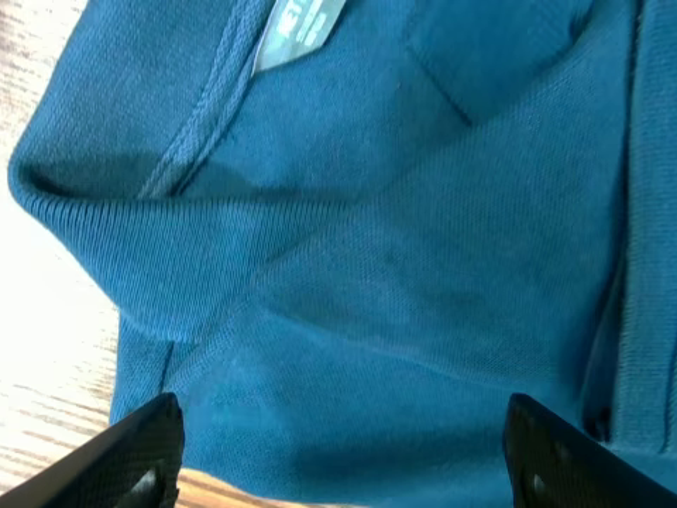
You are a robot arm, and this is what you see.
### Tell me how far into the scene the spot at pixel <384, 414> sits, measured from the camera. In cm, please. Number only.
15.5

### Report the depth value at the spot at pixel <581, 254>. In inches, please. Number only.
5.0

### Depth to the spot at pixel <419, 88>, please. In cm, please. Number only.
12.2

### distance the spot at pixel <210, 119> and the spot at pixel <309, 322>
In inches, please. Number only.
2.4

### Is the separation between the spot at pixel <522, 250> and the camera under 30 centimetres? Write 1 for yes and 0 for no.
1

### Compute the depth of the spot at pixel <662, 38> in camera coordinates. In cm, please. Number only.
10.9

